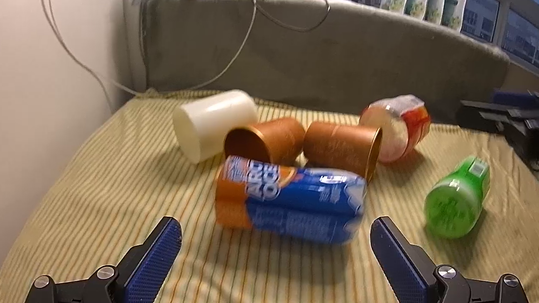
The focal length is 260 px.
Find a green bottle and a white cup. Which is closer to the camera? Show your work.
Green bottle: pixel (457, 201), depth ≈ 20.2 cm
White cup: pixel (214, 124), depth ≈ 28.1 cm
Comparison: 20.2 < 28.1
Closer: green bottle
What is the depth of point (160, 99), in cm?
44.8
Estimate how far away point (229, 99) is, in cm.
30.9
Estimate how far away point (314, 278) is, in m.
0.19
